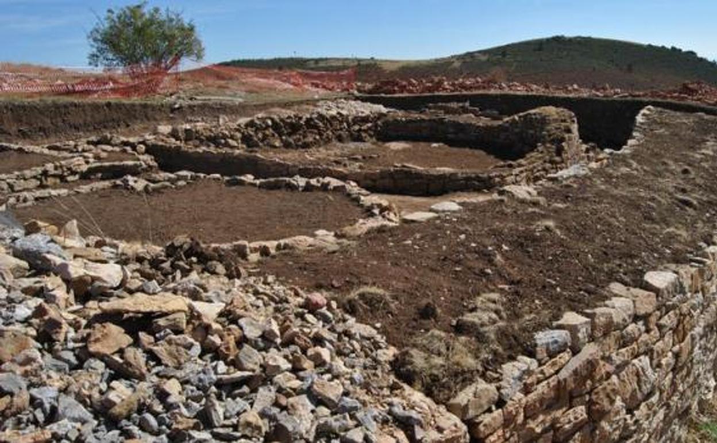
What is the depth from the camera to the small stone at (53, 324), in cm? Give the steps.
Opposite edges: (35, 307), (66, 339)
Physical span across the line of sight ≈ 25.9 cm
Span in the image = √((66 − 35)² + (339 − 307)²) = 45 px
Focal length ≈ 720 px
Distance from the camera = focal length × physical span / span in the image = 720 × 25.9 / 45 = 414.4 cm
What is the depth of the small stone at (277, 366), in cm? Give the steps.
Opposite edges: (263, 365), (291, 365)
Physical span across the line of sight ≈ 16.7 cm
Span in the image = 291 − 263 = 28 px
Distance from the camera = focal length × physical span / span in the image = 720 × 16.7 / 28 = 429.4 cm
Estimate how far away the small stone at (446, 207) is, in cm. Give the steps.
Opposite edges: (430, 207), (462, 207)
Physical span across the line of sight ≈ 38.6 cm
Span in the image = 462 − 430 = 32 px
Distance from the camera = focal length × physical span / span in the image = 720 × 38.6 / 32 = 868.5 cm
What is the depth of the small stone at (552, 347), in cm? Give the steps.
Opposite edges: (534, 343), (570, 343)
Physical span across the line of sight ≈ 27.6 cm
Span in the image = 570 − 534 = 36 px
Distance from the camera = focal length × physical span / span in the image = 720 × 27.6 / 36 = 552.0 cm
